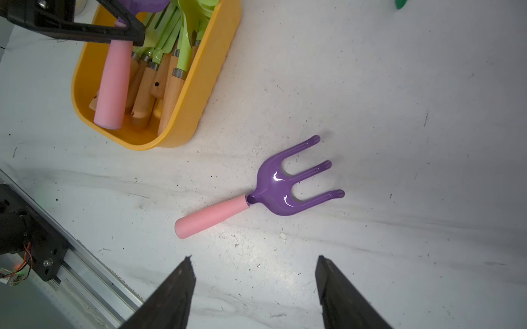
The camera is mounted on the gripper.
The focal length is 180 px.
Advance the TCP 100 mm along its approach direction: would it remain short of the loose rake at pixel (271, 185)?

Yep.

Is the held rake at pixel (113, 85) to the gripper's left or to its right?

Left.

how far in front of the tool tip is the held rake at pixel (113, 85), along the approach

Approx. 150 mm.

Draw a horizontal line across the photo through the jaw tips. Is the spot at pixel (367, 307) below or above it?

Below.

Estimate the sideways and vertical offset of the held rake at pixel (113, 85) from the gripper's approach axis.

Left: 157 mm, up: 70 mm.

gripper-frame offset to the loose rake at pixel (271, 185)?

Right: 16 mm, down: 35 mm, forward: 129 mm.

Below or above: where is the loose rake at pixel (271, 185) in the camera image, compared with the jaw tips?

Above.

